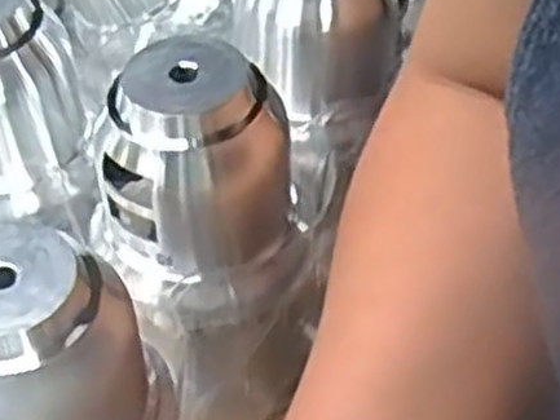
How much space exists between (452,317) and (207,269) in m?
0.104

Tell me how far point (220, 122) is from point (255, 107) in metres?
0.015

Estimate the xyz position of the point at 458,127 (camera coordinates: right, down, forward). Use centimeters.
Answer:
(5.6, -2.6, 31.8)

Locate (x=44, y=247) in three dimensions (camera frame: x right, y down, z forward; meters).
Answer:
(-0.072, 0.011, 0.289)

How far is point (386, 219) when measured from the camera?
32.2 centimetres

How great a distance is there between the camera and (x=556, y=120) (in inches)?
8.41

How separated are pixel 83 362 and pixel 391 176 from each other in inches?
4.75

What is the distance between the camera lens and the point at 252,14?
0.433 meters

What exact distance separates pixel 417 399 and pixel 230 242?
0.338ft

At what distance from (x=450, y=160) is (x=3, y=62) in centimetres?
18.0

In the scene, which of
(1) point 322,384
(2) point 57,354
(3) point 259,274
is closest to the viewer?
(2) point 57,354

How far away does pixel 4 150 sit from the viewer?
1.310 ft

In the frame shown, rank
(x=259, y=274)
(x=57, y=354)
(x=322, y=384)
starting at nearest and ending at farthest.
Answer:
1. (x=57, y=354)
2. (x=322, y=384)
3. (x=259, y=274)

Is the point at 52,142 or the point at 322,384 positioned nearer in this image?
the point at 322,384

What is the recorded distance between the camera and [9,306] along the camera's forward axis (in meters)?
0.275

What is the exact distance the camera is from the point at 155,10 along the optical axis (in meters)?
0.466

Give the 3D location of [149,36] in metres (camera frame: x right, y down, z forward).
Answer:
(-0.065, -0.085, 0.476)

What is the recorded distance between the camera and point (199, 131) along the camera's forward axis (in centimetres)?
34.0

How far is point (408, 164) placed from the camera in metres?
0.326

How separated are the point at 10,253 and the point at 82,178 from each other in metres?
0.142

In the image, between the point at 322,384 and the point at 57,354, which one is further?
the point at 322,384

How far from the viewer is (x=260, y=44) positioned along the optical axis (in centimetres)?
43.4
